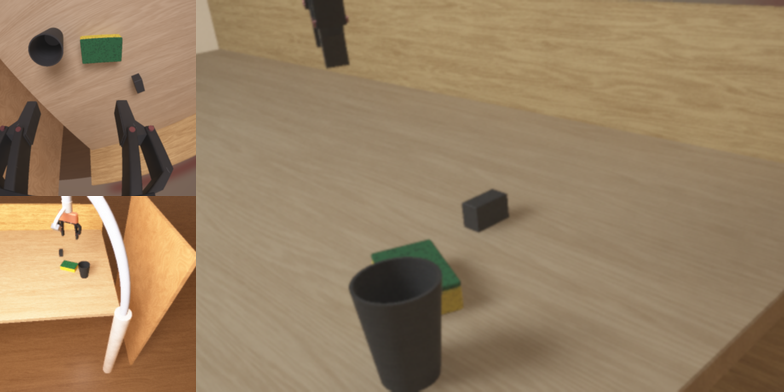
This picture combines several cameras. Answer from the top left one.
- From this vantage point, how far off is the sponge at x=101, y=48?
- 31.9cm
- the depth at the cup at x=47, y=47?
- 31.0cm
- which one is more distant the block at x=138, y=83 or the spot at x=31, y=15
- the block at x=138, y=83
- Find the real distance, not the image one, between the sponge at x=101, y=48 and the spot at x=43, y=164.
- 65.5cm
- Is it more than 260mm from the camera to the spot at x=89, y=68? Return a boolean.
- true
